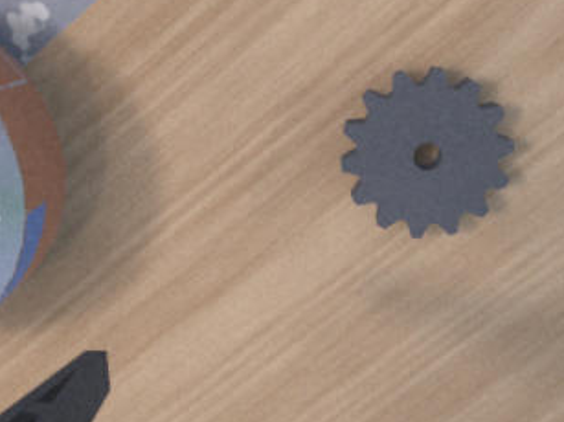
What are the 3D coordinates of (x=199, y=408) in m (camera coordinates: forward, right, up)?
(0.218, -0.024, -0.057)

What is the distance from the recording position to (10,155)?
0.167m

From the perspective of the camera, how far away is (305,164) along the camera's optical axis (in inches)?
7.66

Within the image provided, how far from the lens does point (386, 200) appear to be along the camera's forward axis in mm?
188

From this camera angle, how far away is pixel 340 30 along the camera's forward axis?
0.184 meters

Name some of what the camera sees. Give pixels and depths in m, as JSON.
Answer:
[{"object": "gear", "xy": [412, 127], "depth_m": 0.182}]

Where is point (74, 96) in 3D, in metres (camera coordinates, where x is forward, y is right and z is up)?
(0.194, -0.053, 0.030)

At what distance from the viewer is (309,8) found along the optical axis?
0.183m

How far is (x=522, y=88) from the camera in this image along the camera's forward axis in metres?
0.185

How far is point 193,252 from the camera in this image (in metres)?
0.204

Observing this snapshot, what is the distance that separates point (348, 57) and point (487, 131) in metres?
0.040

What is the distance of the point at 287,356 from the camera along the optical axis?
211 millimetres
